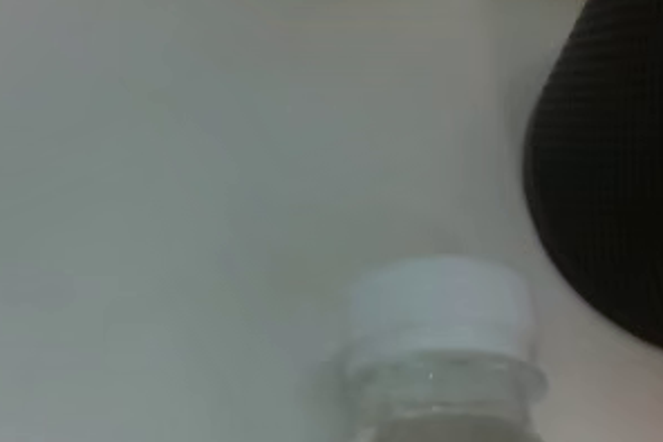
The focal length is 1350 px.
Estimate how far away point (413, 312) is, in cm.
23.7
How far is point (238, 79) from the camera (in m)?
0.28
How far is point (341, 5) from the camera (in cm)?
28.8
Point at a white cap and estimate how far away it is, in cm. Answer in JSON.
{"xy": [437, 304], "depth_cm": 23.6}
